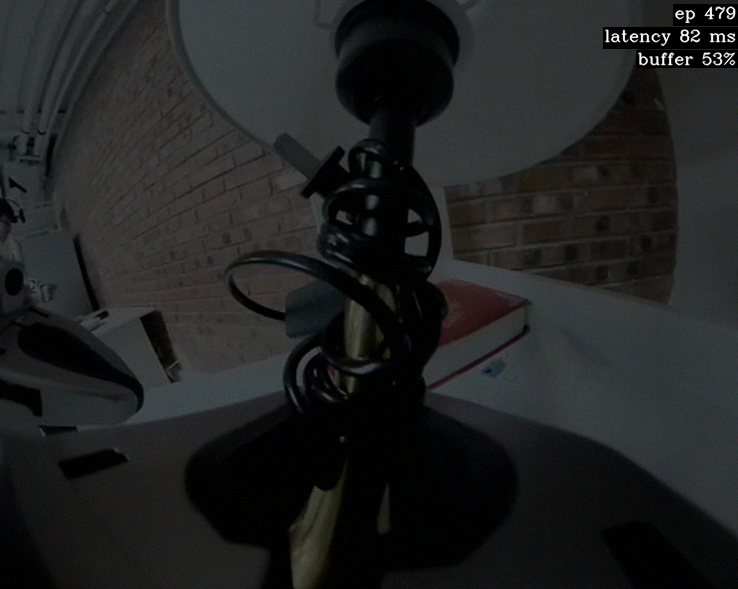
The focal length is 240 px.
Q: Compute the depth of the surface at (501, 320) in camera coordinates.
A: approx. 11.0 inches
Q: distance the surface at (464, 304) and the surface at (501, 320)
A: approx. 2.4 inches
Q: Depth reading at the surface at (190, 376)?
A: approx. 44.8 inches
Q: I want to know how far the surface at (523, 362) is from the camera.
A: approx. 10.1 inches
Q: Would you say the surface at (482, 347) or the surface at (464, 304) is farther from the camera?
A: the surface at (464, 304)
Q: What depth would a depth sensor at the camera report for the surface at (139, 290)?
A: approx. 41.7 inches
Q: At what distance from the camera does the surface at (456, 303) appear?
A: approx. 13.4 inches
